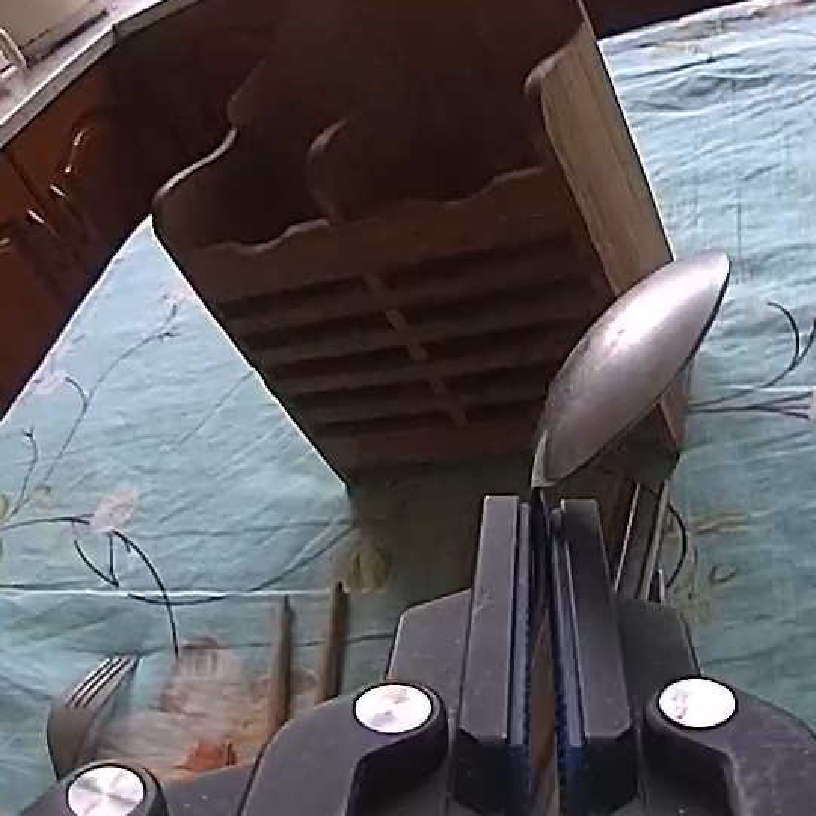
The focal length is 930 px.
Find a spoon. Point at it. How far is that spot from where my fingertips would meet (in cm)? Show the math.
Where the fingertips would meet: at (531, 539), depth ≈ 12.9 cm
Spoon: at (637, 358), depth ≈ 11.4 cm
Ahead = object depth - fingertip depth = 11.4 - 12.9 = -1.5 cm
Right of the fingertips ≈ 1.3 cm
Down from the fingertips ≈ -2.7 cm
Distance = √(ahead² + right² + down²) = √((-1.5)² + 1.3² + (-2.7)²) = 3.4 cm
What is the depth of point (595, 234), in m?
0.265
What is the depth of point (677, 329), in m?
0.117
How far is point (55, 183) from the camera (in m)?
1.335
